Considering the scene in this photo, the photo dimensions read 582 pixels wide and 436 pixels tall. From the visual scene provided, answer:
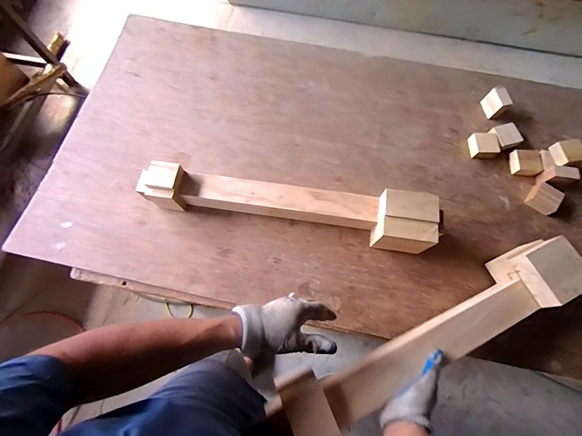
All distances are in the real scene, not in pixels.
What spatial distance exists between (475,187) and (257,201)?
22.54 inches

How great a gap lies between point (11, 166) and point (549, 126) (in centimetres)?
253.2

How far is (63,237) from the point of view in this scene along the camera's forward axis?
0.715 meters

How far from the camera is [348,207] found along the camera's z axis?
68.0cm

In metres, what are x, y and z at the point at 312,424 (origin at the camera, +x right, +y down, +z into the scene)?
(0.034, 0.321, 0.437)

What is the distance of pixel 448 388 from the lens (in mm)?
1193

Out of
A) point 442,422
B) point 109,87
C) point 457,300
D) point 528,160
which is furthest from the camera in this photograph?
point 442,422

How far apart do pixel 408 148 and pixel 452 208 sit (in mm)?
200

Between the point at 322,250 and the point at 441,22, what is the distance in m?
1.966

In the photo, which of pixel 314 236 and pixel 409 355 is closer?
pixel 409 355

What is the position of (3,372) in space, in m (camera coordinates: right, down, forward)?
(-0.289, 0.156, 0.287)

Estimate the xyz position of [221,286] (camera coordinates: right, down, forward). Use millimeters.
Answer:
(-166, 163, 675)

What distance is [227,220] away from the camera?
2.366 ft

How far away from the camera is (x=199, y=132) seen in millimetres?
817

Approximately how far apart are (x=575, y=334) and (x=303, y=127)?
81.9 centimetres

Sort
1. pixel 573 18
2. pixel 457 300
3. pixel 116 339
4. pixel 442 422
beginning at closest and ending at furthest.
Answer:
pixel 116 339, pixel 457 300, pixel 442 422, pixel 573 18

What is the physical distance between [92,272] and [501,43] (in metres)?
2.396

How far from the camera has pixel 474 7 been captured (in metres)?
1.702

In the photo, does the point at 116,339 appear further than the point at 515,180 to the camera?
No

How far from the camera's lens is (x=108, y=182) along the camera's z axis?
0.774 metres

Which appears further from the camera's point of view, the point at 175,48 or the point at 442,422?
the point at 442,422

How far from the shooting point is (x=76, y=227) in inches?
28.37

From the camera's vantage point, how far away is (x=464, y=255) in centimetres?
68.1
